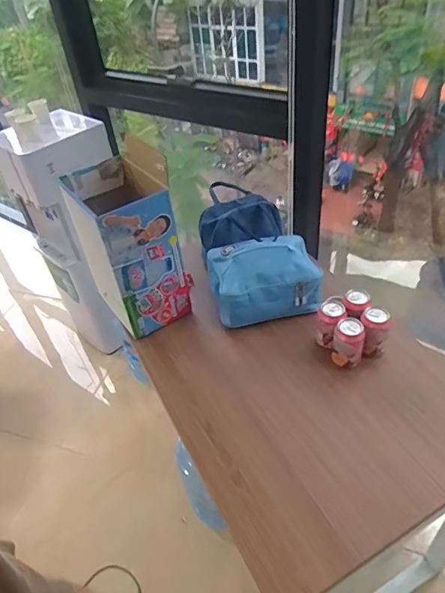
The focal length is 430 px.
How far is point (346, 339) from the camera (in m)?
0.94
